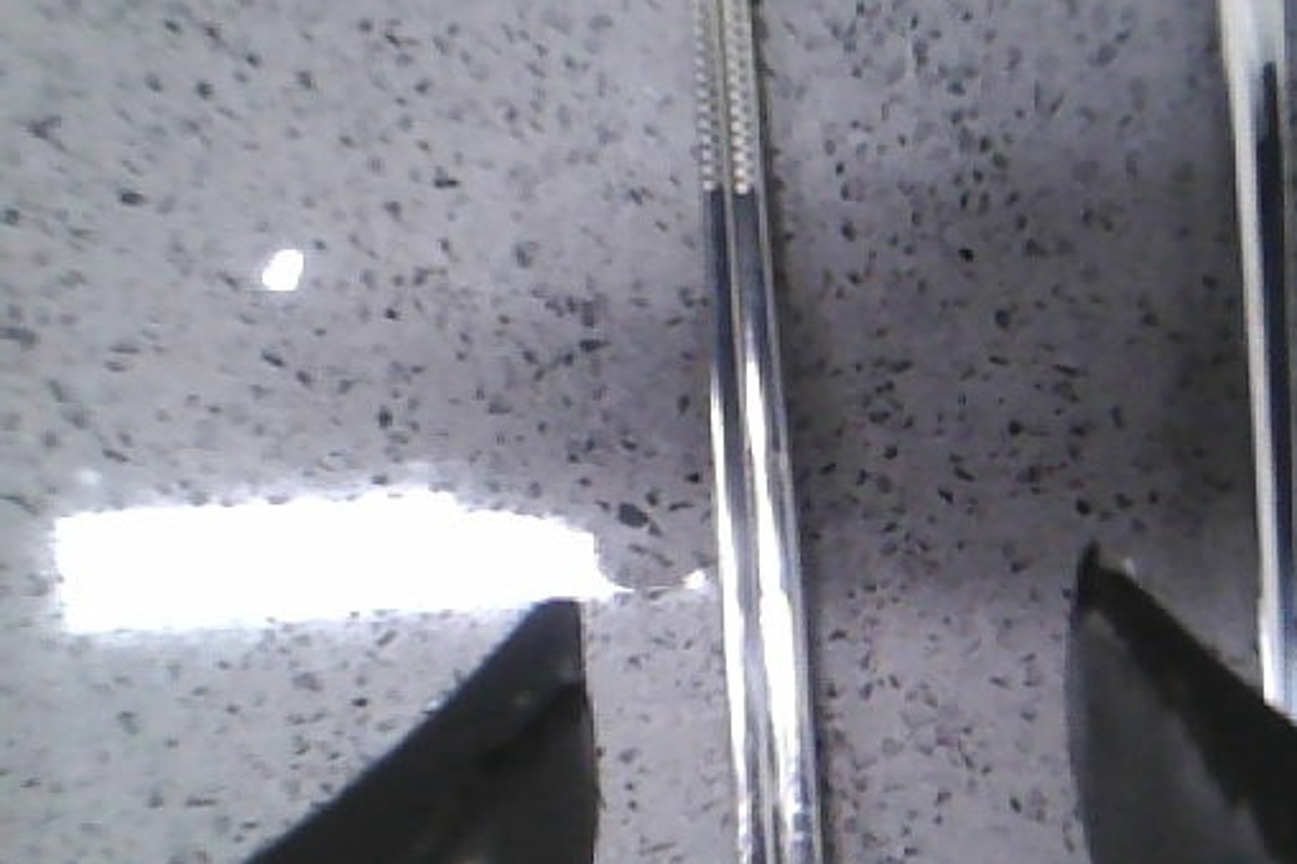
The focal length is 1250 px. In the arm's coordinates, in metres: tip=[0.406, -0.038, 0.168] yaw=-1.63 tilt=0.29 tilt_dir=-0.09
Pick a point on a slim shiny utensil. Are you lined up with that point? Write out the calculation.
Slim shiny utensil: pixel (760, 579)
Where the gripper would land: (830, 537)
Offset right in the picture ~ -0.010 m
Offset up in the picture ~ -0.006 m
Picture right, in the arm's axes = (cos(yaw), sin(yaw)) = (cos(-1.63), sin(-1.63)) = (-0.059, -0.998)
Picture up, in the arm's axes = (-sin(yaw), cos(yaw)) = (0.998, -0.059)
Move = offset right * picture right + offset up * picture up = -0.010 * (-0.059, -0.998) + (-0.006) * (0.998, -0.059) = (-0.005, 0.010) m
Goal = tip + move = (0.406, -0.038) + (-0.005, 0.010) = (0.401, -0.028) m
Distance to move = sqrt((-0.005)**2 + 0.010**2) = 0.011 m
Lined up (within 0.02 m)? 0.011 < 0.02, so yes
